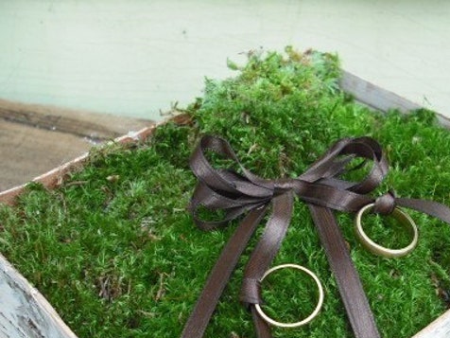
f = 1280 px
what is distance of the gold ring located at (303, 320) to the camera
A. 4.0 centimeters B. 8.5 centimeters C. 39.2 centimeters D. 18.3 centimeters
C. 39.2 centimeters
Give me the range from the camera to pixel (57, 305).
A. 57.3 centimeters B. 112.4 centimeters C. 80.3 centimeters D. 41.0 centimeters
D. 41.0 centimeters
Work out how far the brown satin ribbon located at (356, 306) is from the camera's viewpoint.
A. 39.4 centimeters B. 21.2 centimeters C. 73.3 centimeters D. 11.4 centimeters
A. 39.4 centimeters
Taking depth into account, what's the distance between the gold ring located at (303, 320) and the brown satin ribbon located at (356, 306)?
1.7 centimeters
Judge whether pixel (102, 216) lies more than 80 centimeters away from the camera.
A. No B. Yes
A. No
